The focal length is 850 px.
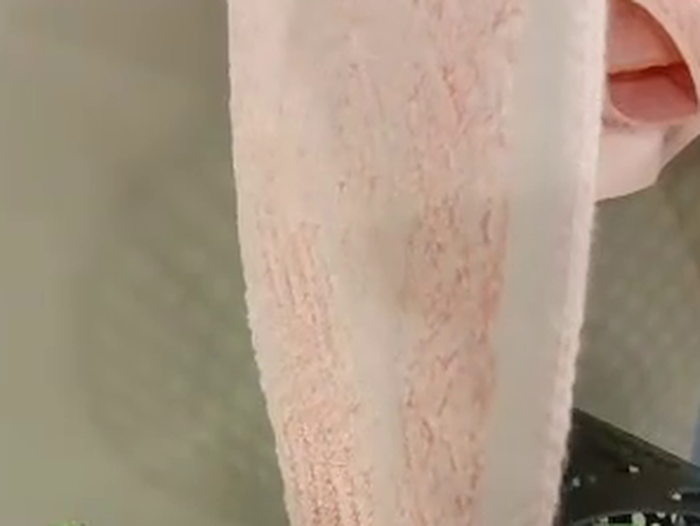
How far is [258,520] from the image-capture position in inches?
21.19

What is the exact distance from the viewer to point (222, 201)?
1.602 feet

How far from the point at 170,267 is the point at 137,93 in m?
0.10

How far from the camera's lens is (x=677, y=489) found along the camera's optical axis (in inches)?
14.21

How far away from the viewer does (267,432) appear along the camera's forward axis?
1.734ft

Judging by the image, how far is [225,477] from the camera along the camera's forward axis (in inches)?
20.72

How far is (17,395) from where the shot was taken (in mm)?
482

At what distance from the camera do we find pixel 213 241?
19.39 inches

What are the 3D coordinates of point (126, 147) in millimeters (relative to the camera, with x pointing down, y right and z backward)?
(-66, -126, -469)

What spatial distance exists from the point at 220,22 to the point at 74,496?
0.30 meters

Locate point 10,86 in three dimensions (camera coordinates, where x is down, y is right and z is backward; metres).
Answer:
(-0.101, -0.188, -0.445)

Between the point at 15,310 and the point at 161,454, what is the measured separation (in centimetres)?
12.7

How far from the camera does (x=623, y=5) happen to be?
41.3 centimetres

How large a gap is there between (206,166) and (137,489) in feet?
0.68

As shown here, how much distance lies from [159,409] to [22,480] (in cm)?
10.0

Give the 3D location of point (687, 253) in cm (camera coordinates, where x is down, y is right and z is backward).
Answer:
(-0.9, 24.0, -57.6)

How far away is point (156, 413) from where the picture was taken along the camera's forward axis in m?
0.51
